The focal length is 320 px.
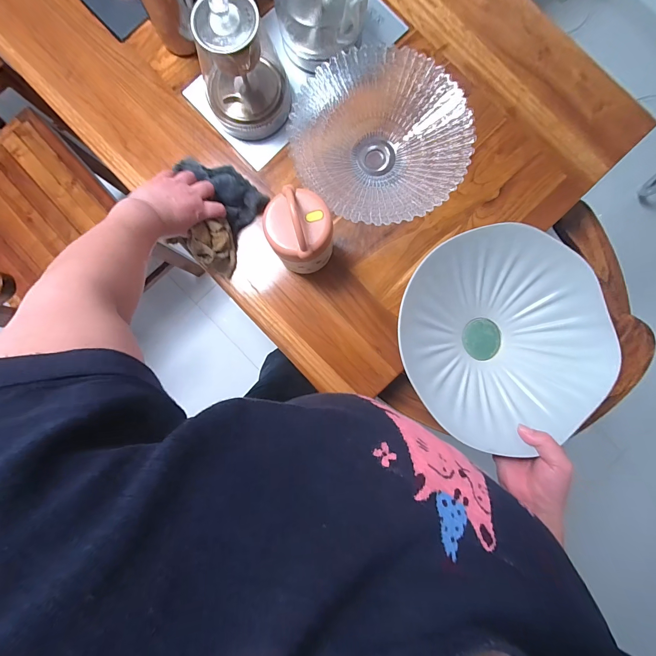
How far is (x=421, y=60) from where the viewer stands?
0.50 m

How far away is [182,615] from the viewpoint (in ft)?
0.36

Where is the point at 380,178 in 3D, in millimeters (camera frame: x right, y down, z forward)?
(87, -249, 541)

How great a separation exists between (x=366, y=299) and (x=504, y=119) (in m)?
0.40

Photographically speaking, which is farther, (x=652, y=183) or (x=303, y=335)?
(x=652, y=183)

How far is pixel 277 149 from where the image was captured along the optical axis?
0.58 meters

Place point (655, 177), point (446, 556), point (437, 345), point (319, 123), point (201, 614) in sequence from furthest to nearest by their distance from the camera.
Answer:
1. point (655, 177)
2. point (319, 123)
3. point (437, 345)
4. point (446, 556)
5. point (201, 614)

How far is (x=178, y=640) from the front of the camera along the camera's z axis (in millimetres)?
105

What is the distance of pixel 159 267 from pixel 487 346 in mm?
1073

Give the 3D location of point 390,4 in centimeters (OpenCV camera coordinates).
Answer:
(11.5, -59.6, 59.7)

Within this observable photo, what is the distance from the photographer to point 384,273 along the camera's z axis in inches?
22.00

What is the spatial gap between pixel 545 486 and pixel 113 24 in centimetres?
102.6

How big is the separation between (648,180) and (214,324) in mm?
1862

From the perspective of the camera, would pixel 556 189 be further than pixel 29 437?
Yes

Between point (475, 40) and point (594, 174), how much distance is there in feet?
1.05

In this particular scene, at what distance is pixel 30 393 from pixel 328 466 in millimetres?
153

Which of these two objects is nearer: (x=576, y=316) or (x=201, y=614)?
(x=201, y=614)

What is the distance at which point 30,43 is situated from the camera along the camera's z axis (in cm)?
62.2

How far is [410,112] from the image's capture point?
52.3 cm

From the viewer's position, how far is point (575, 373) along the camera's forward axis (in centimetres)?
42.4

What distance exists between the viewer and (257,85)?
552 millimetres

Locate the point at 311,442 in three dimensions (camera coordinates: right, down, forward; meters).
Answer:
(-0.010, 0.067, 0.191)

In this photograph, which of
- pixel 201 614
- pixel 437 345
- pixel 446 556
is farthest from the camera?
pixel 437 345
